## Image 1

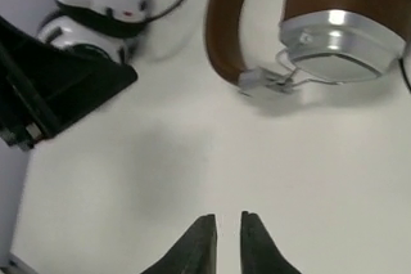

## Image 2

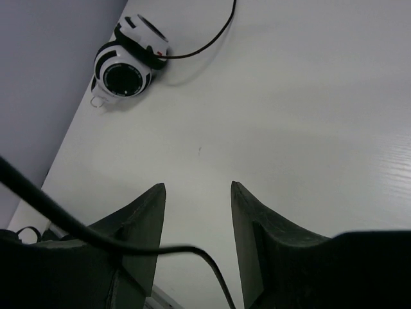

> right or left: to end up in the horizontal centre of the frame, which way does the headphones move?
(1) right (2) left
(1) right
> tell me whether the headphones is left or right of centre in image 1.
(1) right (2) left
(1) right
